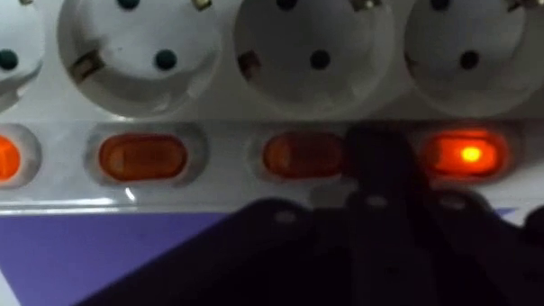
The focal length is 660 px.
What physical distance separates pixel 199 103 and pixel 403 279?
2.84 inches

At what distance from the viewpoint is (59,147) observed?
0.158 m

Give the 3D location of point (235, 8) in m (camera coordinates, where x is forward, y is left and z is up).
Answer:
(0.147, 0.008, 0.033)

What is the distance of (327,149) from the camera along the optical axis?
0.539ft

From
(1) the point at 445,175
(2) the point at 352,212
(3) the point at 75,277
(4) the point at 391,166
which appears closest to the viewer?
(2) the point at 352,212

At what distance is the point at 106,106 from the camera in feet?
0.498

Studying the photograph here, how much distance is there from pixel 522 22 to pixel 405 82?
3.4cm

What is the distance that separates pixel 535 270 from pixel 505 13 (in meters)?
0.079

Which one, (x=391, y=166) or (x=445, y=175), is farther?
(x=445, y=175)

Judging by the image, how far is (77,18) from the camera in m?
0.150

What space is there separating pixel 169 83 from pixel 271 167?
0.033 m

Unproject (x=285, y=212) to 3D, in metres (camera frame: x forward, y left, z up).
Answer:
(0.121, -0.002, -0.011)

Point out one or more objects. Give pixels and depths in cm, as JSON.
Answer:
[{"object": "long white power strip", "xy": [225, 121], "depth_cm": 15.6}]

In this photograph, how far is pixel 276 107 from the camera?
0.155 meters

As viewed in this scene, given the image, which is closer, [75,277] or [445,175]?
[445,175]

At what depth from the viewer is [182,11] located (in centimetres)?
15.1

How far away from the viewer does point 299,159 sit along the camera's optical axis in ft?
0.539

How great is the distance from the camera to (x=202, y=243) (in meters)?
0.113
